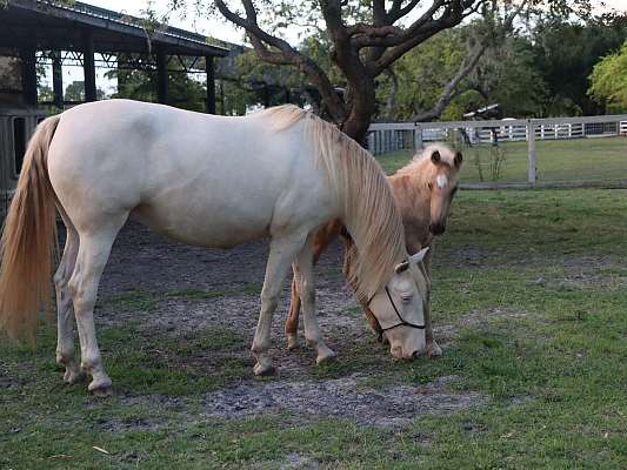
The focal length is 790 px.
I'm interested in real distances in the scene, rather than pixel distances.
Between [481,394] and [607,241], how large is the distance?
606cm

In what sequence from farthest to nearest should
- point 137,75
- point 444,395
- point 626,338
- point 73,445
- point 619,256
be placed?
1. point 137,75
2. point 619,256
3. point 626,338
4. point 444,395
5. point 73,445

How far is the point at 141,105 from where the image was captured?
14.4ft

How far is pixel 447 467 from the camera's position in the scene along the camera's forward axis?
3.19 meters

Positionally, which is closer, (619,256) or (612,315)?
(612,315)

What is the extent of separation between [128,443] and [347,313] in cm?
302

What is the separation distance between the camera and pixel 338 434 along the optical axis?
3.60 meters

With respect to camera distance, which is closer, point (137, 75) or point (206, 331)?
point (206, 331)

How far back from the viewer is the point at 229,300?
6903 millimetres

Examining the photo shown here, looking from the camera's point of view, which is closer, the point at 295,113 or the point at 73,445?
the point at 73,445

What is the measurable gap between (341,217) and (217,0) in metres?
6.13

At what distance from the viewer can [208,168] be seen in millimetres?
4383

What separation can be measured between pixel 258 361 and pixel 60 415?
1.19 meters

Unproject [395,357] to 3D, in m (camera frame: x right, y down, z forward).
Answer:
(0.51, 0.76, 4.85)

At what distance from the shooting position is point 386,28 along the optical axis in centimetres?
919

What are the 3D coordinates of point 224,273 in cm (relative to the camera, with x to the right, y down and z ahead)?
(-94, 40, 823)

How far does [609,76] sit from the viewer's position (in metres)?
41.5

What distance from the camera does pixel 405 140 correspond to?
3781cm

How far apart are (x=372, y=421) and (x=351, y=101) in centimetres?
736

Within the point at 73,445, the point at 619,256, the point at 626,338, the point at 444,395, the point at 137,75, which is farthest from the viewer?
the point at 137,75

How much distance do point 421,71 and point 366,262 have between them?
85.0ft

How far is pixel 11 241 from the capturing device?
14.4 feet

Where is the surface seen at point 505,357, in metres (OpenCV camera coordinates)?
(1.18, 0.75, 4.82)
